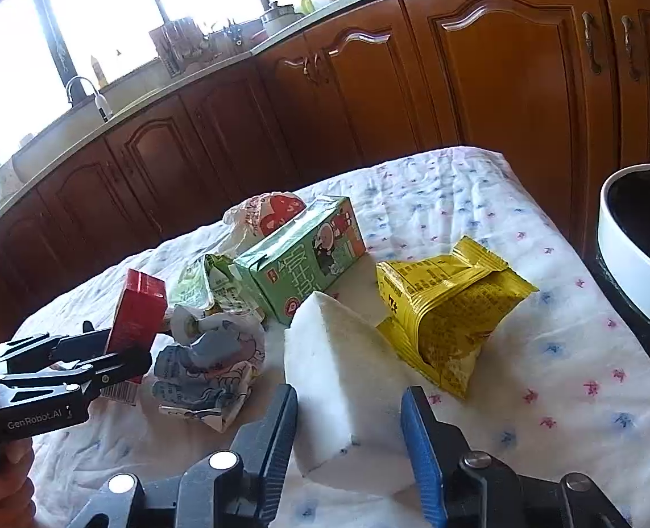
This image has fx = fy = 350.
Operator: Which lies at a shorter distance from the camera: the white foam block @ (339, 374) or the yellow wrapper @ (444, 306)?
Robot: white foam block
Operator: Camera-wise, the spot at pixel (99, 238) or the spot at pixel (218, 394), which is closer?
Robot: spot at pixel (218, 394)
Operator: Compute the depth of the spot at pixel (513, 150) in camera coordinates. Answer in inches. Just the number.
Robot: 24.9
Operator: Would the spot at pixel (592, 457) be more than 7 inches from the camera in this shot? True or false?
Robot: false
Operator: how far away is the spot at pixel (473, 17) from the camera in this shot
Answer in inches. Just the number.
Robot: 19.8
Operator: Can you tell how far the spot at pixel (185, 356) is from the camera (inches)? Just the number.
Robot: 6.3
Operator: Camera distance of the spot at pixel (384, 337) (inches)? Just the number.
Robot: 5.8
